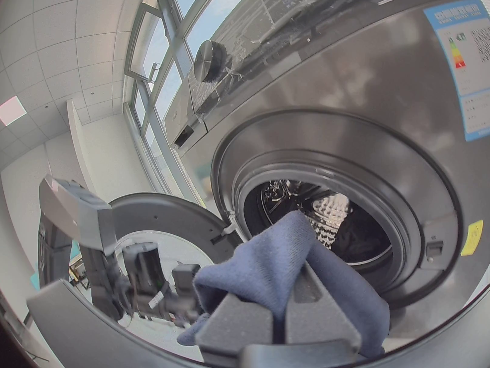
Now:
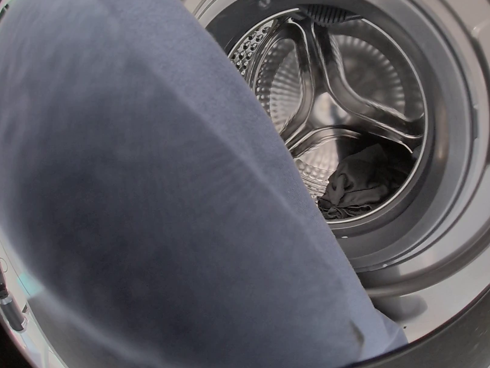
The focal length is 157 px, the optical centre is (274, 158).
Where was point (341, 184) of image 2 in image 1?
[348, 237]
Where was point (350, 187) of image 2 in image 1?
[354, 240]
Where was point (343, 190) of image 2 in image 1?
[349, 241]
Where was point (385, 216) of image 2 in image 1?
[371, 268]
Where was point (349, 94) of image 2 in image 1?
hidden
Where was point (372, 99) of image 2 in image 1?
hidden
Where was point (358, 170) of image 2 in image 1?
[359, 232]
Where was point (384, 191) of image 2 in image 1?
[377, 244]
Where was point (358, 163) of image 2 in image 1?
[361, 223]
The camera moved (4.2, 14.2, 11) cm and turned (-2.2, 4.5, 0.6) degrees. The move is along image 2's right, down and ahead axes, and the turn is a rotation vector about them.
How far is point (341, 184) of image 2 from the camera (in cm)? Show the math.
Match in image 1: (348, 237)
Lens distortion: too large to triangulate
Depth by eye ≈ 26.5 cm
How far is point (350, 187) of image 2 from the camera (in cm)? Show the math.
Match in image 1: (354, 240)
Lens distortion: too large to triangulate
Depth by eye ≈ 25.8 cm
